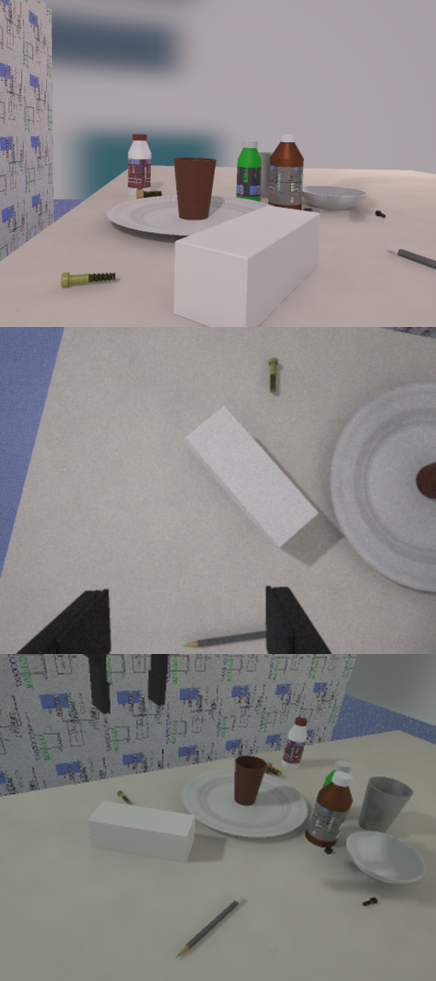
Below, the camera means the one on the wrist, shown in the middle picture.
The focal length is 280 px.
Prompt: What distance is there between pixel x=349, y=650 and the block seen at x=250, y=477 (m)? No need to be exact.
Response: 0.26 m

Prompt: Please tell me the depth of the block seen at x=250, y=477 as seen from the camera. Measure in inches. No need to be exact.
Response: 12 in

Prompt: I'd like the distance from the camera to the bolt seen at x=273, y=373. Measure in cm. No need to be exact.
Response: 37 cm

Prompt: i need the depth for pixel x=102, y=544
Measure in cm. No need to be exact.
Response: 36 cm

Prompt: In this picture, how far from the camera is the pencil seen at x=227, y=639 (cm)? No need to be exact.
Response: 34 cm

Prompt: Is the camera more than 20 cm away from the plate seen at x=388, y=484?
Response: Yes

